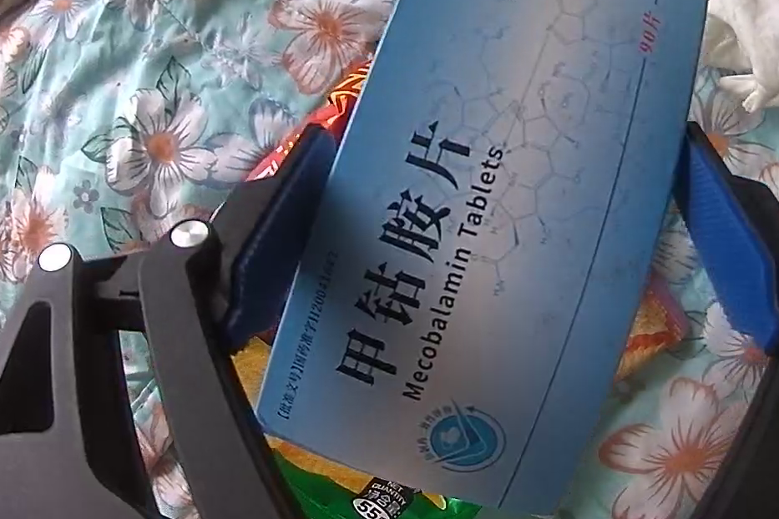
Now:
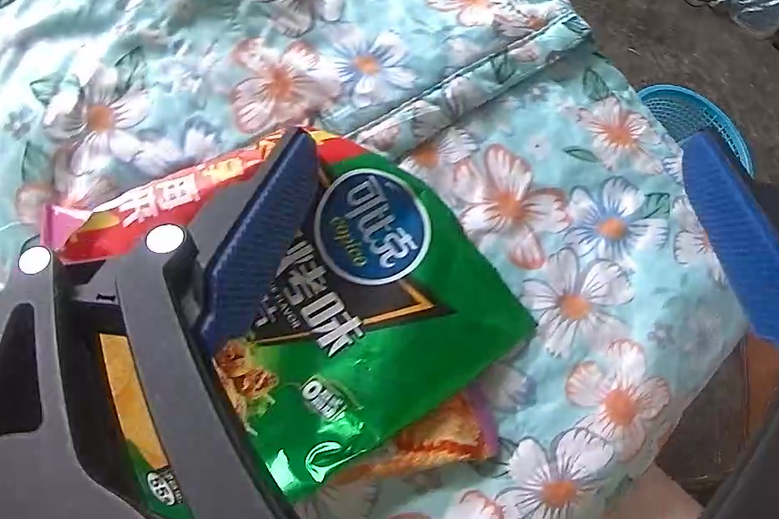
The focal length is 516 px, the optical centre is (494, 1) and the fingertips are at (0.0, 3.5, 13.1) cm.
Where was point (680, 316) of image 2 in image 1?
out of view
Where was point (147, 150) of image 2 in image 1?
[220, 157]
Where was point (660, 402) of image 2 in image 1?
out of view
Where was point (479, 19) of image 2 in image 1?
out of view
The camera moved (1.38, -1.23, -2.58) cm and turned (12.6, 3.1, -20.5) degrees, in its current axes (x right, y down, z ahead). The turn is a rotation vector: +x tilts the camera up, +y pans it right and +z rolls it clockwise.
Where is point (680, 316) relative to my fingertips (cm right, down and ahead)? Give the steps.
Match in image 1: out of view, so can't triangulate
Estimated depth ≈ 25.0 cm
Right of the camera ≈ 11.0 cm
Down from the camera ≈ 18.8 cm
From the fingertips = (right, down, depth) - fingertips = (11.0, 18.8, 25.0) - (0.0, 3.5, 13.1) = (11.0, 15.3, 11.9) cm
Between the fingers? no
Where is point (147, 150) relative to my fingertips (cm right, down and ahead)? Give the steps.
Match in image 1: (220, 157)
Lens distortion: too large to triangulate
Estimated depth ≈ 21.8 cm
Right of the camera ≈ -18.3 cm
Down from the camera ≈ 7.9 cm
From the fingertips = (right, down, depth) - fingertips = (-18.3, 7.9, 21.8) - (0.0, 3.5, 13.1) = (-18.3, 4.4, 8.7) cm
Between the fingers? no
